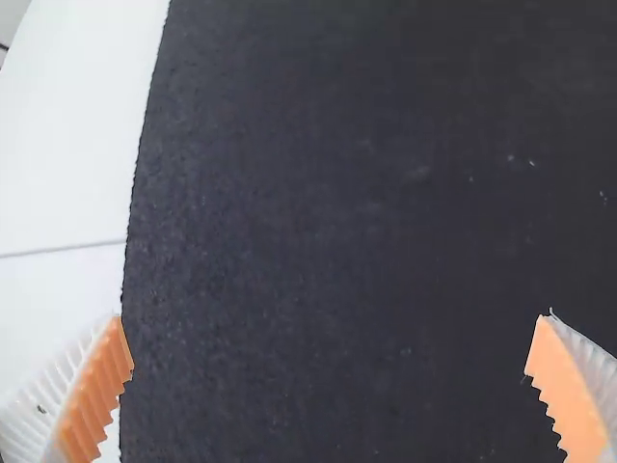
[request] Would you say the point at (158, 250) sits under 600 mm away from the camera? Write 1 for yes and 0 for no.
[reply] 1
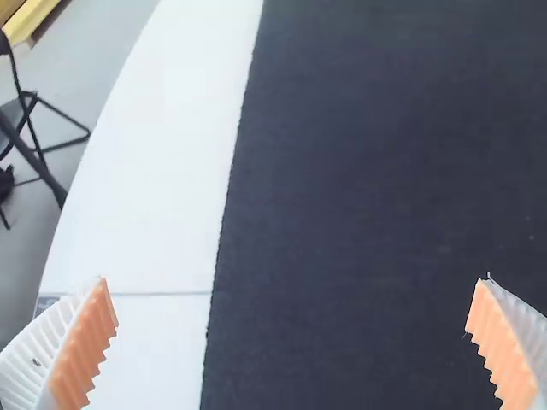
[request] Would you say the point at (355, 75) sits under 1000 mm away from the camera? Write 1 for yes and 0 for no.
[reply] 1
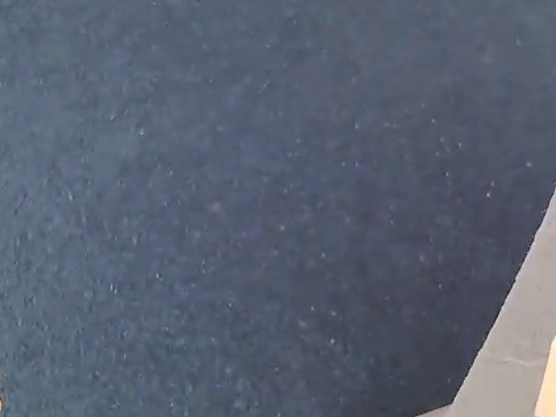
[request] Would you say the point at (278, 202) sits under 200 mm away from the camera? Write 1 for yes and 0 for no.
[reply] 0
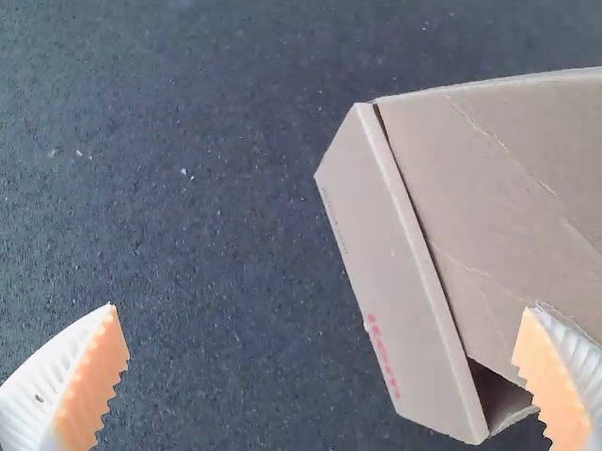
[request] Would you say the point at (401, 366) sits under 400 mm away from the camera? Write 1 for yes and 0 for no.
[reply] 1
